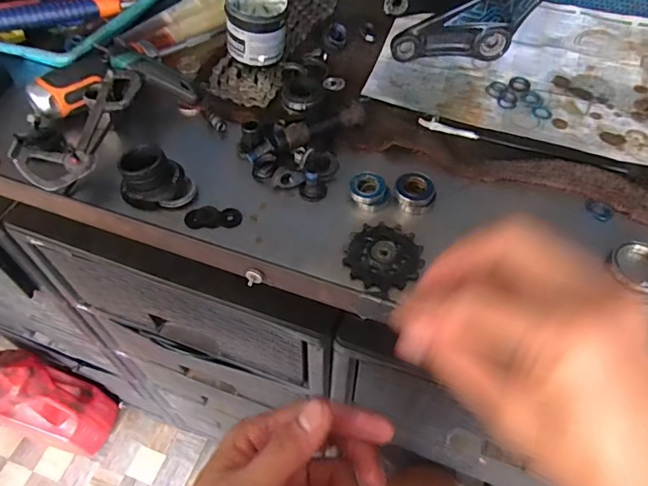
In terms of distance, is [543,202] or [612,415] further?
[543,202]

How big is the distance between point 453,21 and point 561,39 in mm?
129

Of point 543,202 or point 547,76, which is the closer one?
point 543,202

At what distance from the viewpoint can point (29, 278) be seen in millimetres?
600

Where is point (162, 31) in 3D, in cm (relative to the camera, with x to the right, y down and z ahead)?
(-15.4, -19.9, 46.3)

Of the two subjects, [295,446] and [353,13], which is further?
[353,13]

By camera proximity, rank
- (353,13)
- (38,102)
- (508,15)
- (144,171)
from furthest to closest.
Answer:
(353,13) → (508,15) → (38,102) → (144,171)

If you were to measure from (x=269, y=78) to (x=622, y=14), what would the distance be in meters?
0.374

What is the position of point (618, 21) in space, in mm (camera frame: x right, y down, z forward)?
(301, -225, 498)

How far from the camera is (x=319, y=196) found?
1.205 feet

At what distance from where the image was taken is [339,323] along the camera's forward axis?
424 millimetres

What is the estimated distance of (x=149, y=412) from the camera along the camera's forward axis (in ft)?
3.686

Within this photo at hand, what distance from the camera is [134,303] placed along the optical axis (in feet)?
1.780

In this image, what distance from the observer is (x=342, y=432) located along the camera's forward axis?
27.8 centimetres

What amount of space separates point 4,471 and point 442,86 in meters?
1.205

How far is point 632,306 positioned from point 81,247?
47.0cm

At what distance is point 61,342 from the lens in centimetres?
89.9

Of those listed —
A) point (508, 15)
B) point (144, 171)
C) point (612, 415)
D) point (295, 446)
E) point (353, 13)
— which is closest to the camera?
point (612, 415)

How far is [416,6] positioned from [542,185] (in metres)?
0.242

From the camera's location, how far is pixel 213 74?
17.58 inches

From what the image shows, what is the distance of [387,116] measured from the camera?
1.330 ft

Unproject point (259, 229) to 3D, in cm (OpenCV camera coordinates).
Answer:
(-4.8, -0.9, 35.0)

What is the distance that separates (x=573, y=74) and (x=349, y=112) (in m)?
0.230
